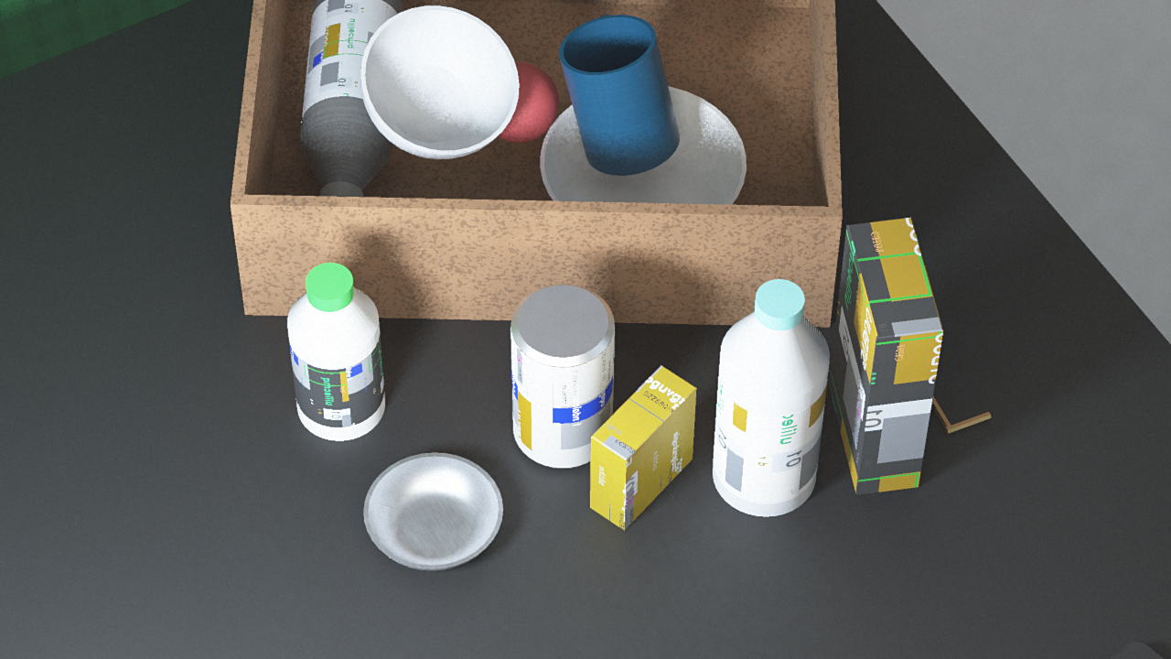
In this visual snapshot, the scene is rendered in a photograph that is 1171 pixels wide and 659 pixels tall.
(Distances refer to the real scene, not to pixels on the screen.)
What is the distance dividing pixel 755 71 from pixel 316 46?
1.046ft

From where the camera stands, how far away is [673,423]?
2.035 meters

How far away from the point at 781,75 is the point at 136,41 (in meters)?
0.472

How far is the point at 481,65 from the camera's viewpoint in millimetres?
2203

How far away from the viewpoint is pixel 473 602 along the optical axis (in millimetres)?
2033

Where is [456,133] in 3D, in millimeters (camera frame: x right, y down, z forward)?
(-90, -136, 2197)

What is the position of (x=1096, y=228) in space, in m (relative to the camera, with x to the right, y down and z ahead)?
(0.493, -0.098, 3.060)

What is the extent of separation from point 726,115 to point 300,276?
346 millimetres

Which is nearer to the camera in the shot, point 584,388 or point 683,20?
point 584,388

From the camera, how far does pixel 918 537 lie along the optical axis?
2064 millimetres

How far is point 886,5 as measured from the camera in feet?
10.607

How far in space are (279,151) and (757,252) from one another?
1.222ft

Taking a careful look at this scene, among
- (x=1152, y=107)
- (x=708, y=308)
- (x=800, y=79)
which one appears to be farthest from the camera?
(x=1152, y=107)

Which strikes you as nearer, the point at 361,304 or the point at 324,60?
the point at 361,304

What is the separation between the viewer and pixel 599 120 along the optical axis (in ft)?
7.107

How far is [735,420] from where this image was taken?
200.3 centimetres

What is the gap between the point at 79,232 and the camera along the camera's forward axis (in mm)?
2212
